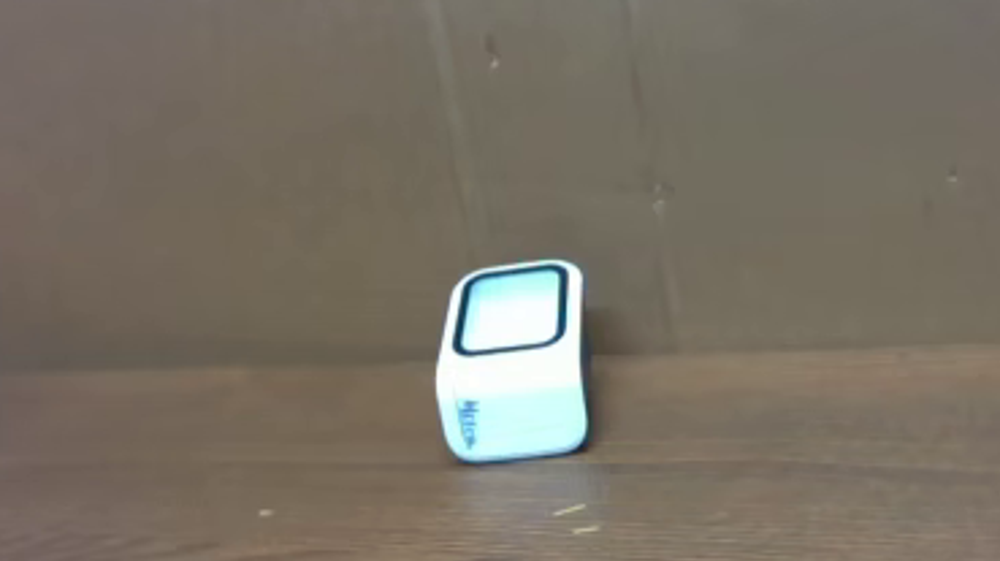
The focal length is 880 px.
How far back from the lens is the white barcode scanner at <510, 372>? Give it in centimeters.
52.9 cm
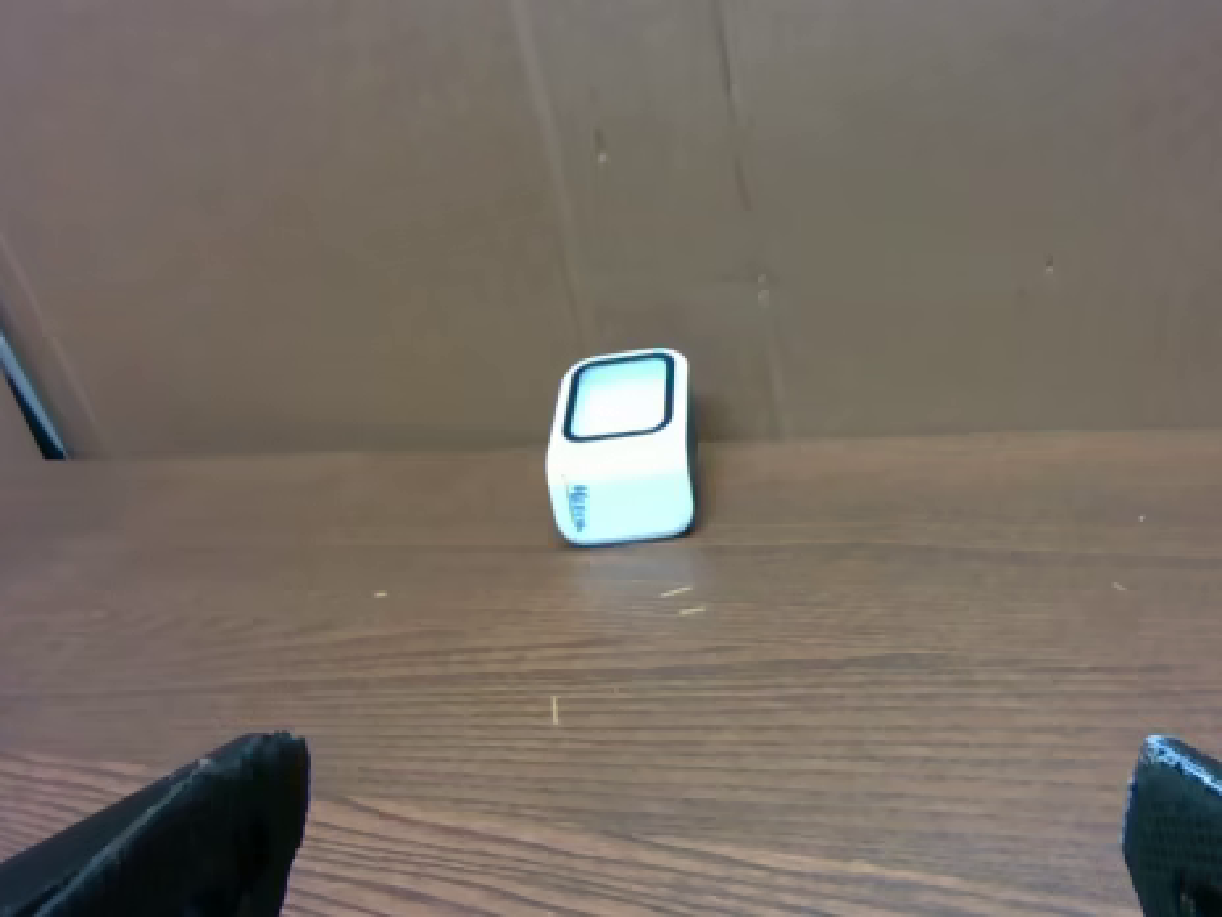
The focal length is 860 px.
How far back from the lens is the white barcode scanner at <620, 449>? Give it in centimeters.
53.2 cm
